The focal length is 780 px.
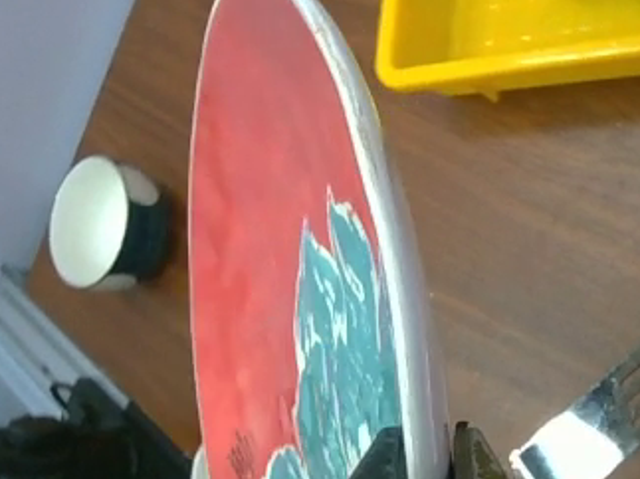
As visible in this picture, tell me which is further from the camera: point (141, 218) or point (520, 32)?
point (141, 218)

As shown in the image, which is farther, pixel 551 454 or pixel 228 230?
pixel 551 454

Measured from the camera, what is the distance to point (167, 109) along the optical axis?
0.759m

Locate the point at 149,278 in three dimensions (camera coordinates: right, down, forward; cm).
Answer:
(-14.8, 3.6, 71.8)

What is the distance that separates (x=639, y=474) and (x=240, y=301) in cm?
28.0

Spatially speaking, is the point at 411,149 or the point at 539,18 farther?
the point at 411,149

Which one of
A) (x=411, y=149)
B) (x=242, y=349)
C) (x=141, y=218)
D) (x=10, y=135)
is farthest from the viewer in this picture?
(x=10, y=135)

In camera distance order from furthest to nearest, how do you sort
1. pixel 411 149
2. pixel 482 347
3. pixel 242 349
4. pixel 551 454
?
pixel 411 149 → pixel 482 347 → pixel 551 454 → pixel 242 349

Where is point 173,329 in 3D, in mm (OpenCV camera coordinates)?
(-126, 80, 701)

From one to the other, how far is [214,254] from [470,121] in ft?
1.015

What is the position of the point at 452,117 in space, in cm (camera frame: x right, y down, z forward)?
(9.2, -8.4, 54.7)

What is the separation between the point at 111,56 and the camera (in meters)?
0.835

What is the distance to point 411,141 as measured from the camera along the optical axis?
22.33 inches

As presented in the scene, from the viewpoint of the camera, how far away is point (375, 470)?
0.110 meters

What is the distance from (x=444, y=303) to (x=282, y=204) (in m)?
0.307

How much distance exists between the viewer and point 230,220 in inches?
10.39

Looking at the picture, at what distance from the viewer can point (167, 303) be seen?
712 millimetres

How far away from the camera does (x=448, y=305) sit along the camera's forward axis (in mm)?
521

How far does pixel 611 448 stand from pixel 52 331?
0.586 metres

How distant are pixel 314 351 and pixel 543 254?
0.306m

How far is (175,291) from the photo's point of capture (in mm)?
707

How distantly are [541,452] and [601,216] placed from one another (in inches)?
5.86

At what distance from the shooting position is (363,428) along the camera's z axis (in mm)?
162
